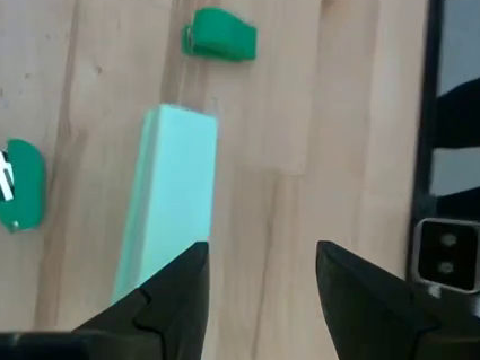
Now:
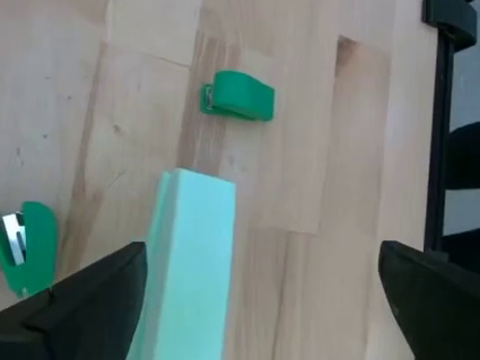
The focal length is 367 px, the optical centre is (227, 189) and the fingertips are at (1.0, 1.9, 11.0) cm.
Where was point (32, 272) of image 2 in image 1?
[21, 207]
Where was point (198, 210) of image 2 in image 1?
[179, 142]
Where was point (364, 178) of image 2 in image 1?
[351, 121]
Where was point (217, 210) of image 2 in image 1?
[198, 142]
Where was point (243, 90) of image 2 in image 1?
[225, 29]
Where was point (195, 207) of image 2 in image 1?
[176, 139]
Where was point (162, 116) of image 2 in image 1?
[143, 56]
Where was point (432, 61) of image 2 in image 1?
[423, 1]
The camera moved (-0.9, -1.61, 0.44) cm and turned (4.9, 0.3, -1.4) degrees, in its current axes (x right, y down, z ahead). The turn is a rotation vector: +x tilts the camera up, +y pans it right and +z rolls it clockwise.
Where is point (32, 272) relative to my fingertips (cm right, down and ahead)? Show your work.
In image 1: (21, 207)
Lens distortion: small
With the camera's turn undone = (21, 207) rotated by (-4.9, -0.3, 1.4) degrees = (16, 234)
Shift in y = 234 − 272 = -38 px
Pixels from centre = 234 − 189 = 45 px
Depth = (focal length × move down − pixels from centre × move ahead) / shift = (367 × (-1.61) − 45 × 0.44) / (-38) = (-590.87 − 19.8) / (-38) = -610.67 / (-38) = 16.1 cm
Right of the camera ≈ -8.7 cm
Down from the camera ≈ 3.7 cm
From the fingertips = (right, down, depth) − fingertips = (-8.7, 3.7, 16.1) − (1.0, 1.9, 11.0) = (-9.7, 1.8, 5.1) cm
Would closing now pinch that exact spot? no
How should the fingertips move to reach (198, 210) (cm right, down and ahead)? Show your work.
In image 1: (179, 142)
Lens distortion: small
With the camera's turn undone = (179, 142) rotated by (-4.9, -0.3, 1.4) degrees = (178, 172)
Shift in y = 172 − 210 = -38 px
Pixels from centre = 172 − 189 = -17 px
Depth = (focal length × move down − pixels from centre × move ahead) / shift = (367 × (-1.61) − (-17) × 0.44) / (-38) = (-590.87 − (-7.48)) / (-38) = -583.39 / (-38) = 15.4 cm
Right of the camera = (x − centre x) × depth / focal length = (198 − 227) × 15.4 / 367 = -1.2 cm
Down from the camera = (y − centre y) × depth / focal length = (210 − 189) × 15.4 / 367 = 0.9 cm
From the fingertips = (right, down, depth) − fingertips = (-1.2, 0.9, 15.4) − (1.0, 1.9, 11.0) = (-2.2, -1.0, 4.4) cm
Would closing now pinch that exact spot? no
